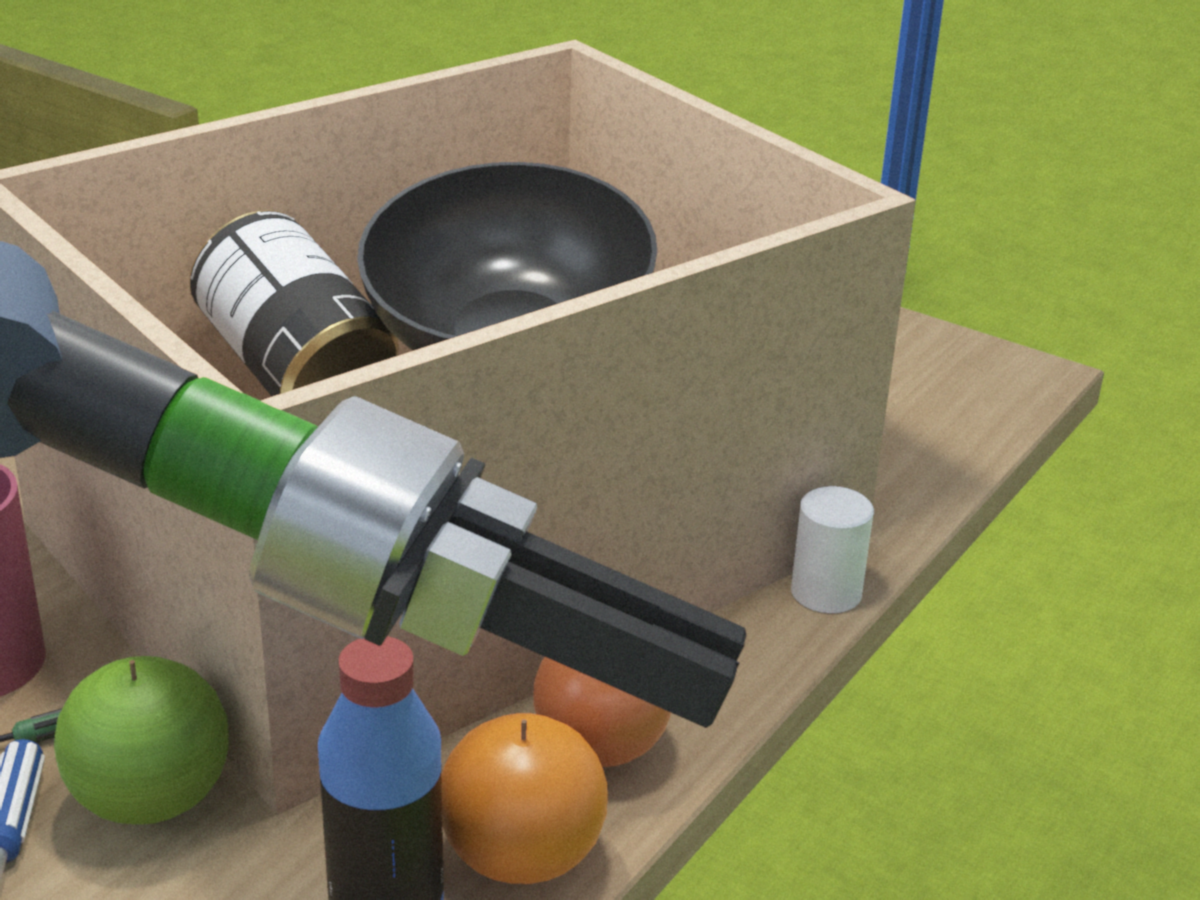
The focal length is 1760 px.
- the bottle at pixel [381, 781]-to-cylinder at pixel [831, 549] depth gap (m): 0.250
- the can at pixel [285, 304] distance to camera (m): 0.940
- distance camera to pixel [811, 84] (m): 3.831
- the bowl at pixel [497, 247] range from camera (m): 1.024
- pixel [402, 408] depth estimate (m): 0.778
- camera depth of pixel [313, 56] (m): 3.873
- pixel [201, 609] z-depth (m): 0.839
